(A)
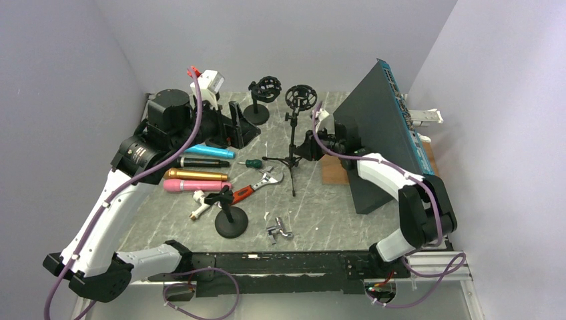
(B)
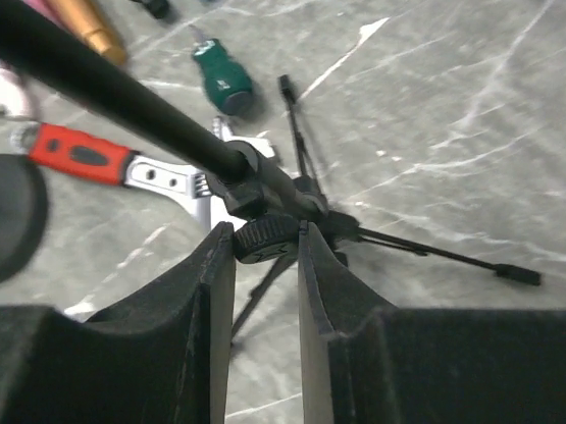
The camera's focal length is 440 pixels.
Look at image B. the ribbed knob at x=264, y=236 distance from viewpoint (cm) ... 12.8
